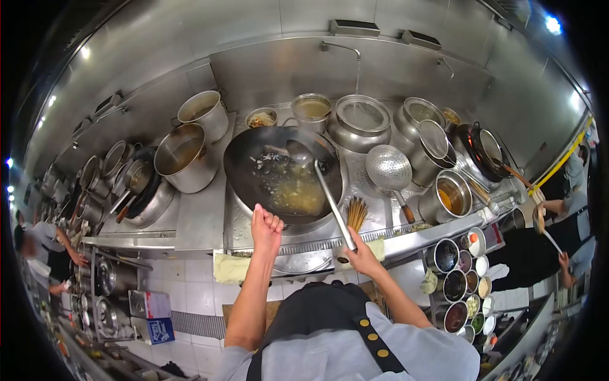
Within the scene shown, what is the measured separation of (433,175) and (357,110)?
22.07 inches

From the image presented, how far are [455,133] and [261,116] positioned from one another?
1434 millimetres

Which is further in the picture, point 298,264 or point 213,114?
point 213,114

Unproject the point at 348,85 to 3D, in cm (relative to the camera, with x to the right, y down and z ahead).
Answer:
(31.7, -81.1, 131.6)

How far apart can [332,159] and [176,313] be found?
1966 millimetres

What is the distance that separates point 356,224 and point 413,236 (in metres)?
0.31

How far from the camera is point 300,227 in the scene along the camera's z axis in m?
0.89

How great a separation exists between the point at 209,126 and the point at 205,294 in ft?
4.70

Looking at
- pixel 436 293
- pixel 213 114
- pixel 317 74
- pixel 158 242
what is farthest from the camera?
pixel 317 74

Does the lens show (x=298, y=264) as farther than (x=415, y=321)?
Yes

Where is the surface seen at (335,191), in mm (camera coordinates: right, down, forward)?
(106, 4, 719)

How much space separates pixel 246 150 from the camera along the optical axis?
74.3 centimetres

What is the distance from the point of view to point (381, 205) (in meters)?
0.91

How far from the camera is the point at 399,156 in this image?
95.5cm

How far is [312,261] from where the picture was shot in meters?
0.73

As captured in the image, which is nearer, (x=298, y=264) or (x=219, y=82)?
(x=298, y=264)

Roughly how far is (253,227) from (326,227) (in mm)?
485

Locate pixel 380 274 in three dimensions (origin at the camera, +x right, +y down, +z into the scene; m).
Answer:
(0.189, 0.216, 0.443)

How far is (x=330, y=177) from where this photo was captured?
0.78 metres

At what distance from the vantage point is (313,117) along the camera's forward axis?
3.317 feet

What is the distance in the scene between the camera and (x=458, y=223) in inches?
33.61

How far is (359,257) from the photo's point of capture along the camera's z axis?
475 millimetres

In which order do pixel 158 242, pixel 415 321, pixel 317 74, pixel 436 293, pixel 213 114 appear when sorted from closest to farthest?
pixel 415 321 → pixel 436 293 → pixel 158 242 → pixel 213 114 → pixel 317 74
